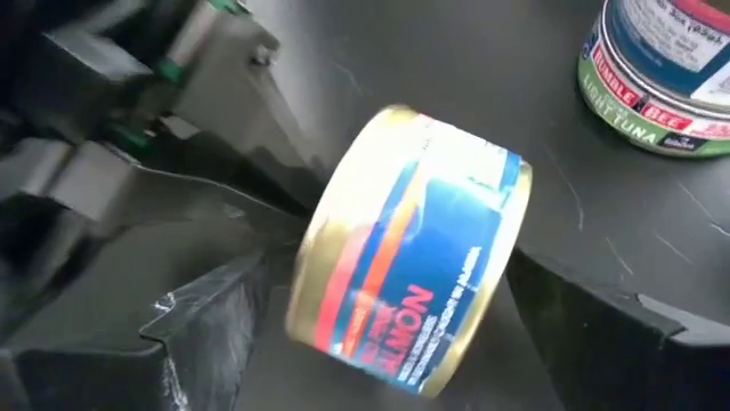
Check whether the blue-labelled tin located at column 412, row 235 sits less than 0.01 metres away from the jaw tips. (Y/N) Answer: N.
